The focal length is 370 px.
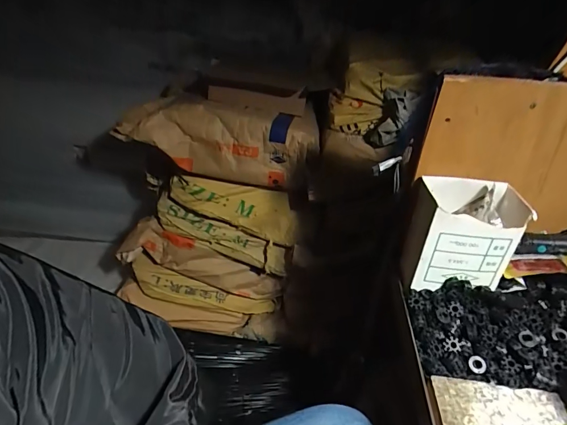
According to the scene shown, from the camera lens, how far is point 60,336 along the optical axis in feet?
0.72

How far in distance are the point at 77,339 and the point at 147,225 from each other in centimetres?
106.0

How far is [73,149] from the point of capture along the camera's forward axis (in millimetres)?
1721

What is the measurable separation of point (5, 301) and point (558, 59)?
0.59 meters

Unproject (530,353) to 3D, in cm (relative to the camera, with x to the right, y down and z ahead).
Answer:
(28.1, 16.0, 42.2)

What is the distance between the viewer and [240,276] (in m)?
1.27

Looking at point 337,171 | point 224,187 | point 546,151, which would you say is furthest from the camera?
point 224,187

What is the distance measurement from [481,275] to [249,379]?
81.6 centimetres

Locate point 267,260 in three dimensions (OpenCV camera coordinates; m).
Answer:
(-0.050, 0.149, 1.153)

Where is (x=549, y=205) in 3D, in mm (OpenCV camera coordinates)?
(375, -9, 525)

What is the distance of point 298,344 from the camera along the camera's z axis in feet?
4.21

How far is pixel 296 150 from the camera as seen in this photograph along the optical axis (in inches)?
37.23

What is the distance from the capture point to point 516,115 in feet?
1.53

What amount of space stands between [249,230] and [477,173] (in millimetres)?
723

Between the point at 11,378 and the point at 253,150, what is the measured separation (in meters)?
0.83

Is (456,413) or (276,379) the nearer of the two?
(456,413)

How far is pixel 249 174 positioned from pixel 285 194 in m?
0.12

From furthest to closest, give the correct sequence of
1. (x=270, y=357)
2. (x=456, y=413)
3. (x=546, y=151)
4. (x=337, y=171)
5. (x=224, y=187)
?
(x=270, y=357)
(x=224, y=187)
(x=337, y=171)
(x=546, y=151)
(x=456, y=413)

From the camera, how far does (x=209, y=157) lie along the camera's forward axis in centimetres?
101.5

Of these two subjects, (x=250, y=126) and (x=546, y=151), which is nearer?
(x=546, y=151)

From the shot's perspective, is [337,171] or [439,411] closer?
[439,411]

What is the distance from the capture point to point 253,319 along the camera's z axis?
136.5cm

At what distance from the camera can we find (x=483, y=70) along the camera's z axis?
17.97 inches
